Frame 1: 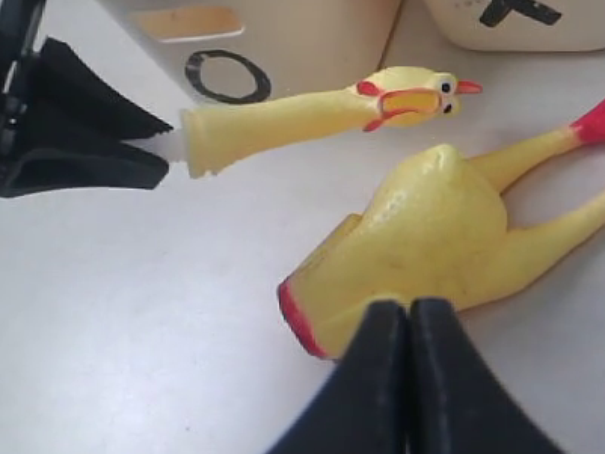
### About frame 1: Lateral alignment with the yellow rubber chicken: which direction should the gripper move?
Right

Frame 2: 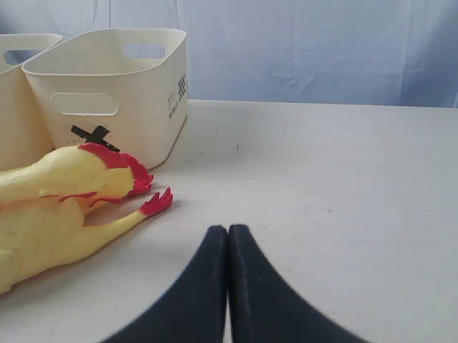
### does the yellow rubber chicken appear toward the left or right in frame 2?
Left

